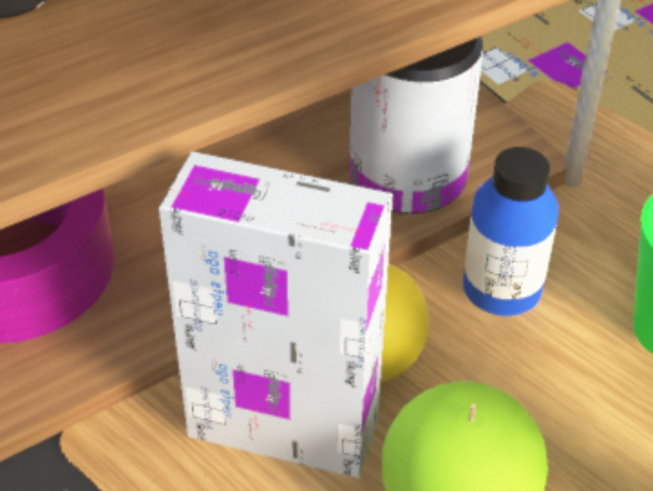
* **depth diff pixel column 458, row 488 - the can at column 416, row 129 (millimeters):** -136
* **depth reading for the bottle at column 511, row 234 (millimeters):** 648
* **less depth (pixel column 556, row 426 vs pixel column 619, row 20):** pixel column 556, row 426
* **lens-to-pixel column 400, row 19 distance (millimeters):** 616
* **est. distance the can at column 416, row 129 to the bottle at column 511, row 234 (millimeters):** 83
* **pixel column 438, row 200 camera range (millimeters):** 726
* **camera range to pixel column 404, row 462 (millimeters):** 558
